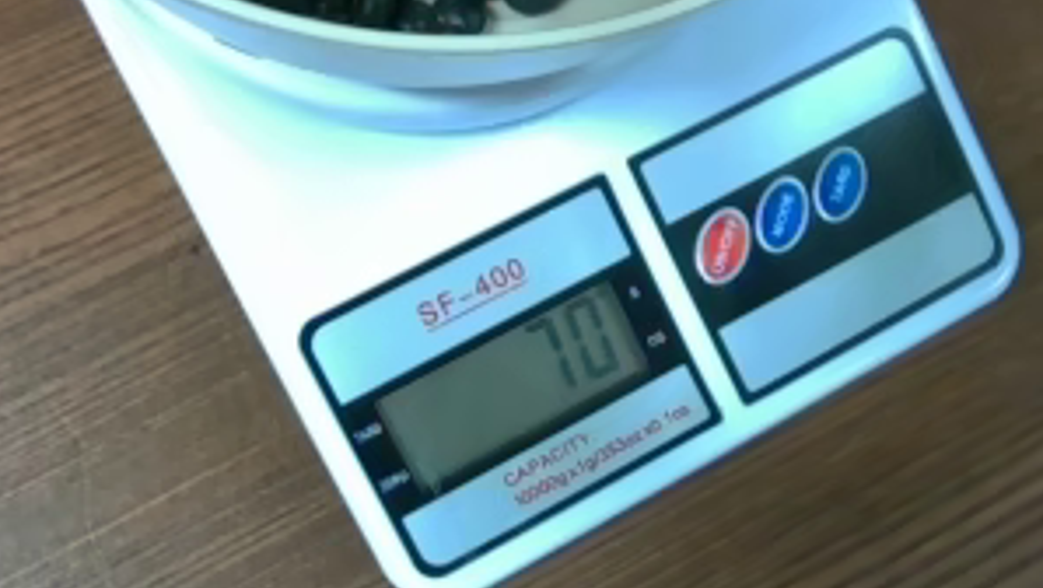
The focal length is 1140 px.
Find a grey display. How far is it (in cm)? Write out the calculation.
Location: (561, 358)
Endpoints: (399, 450), (630, 326)
Size in the image = √((630 − 399)² + (450 − 326)²) = 262 px
True size ≈ 5.2 cm
Distance from the camera = focal length × true size ÷ size in the image = 1140 × 5.2 ÷ 262 = 22.6 cm
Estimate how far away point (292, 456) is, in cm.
23.4
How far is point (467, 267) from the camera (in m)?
0.221
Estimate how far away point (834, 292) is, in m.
0.237
